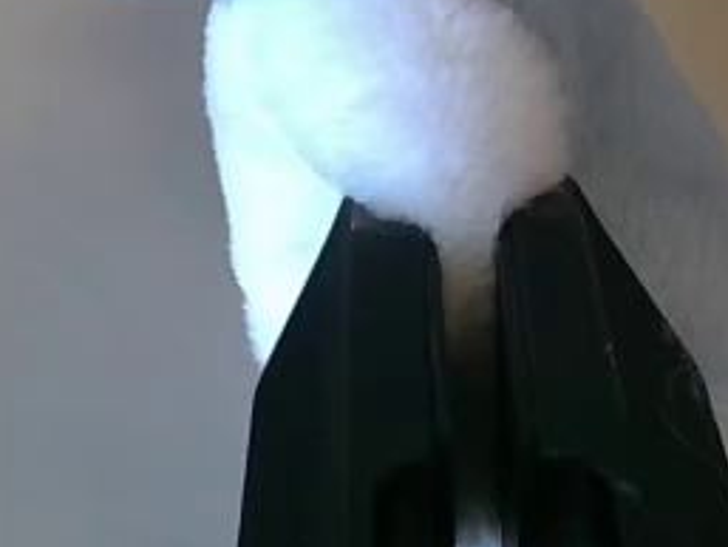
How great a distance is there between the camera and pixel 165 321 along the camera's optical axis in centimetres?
15.7

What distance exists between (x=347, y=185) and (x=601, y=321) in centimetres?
3.0

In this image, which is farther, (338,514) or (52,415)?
(52,415)

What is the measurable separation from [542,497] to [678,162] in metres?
0.058

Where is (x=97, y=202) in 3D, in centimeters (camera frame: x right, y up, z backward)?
(-3.8, 1.0, -15.9)

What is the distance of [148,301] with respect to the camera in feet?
0.515

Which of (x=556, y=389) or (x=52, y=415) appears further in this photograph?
(x=52, y=415)

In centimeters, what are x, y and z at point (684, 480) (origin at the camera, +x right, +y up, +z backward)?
(2.2, -1.4, -7.9)

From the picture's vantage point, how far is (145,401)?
15.4 centimetres

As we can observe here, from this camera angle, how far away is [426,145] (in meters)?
0.107

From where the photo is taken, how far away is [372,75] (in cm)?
10.8

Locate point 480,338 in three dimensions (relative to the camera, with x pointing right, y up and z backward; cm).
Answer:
(1.1, -0.6, -10.5)

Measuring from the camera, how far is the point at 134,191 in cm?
16.0

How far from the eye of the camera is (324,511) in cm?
7.8

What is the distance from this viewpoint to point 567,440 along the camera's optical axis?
3.23 inches

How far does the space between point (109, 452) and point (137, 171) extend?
0.129ft

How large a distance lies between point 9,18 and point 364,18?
0.252 feet

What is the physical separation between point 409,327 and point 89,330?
0.074 m

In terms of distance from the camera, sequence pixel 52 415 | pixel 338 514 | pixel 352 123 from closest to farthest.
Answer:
pixel 338 514 < pixel 352 123 < pixel 52 415

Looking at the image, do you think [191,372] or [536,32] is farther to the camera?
[191,372]

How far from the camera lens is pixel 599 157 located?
0.119 meters

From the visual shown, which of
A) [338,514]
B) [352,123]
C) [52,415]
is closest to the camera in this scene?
[338,514]

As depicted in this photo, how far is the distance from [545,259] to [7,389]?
0.275ft
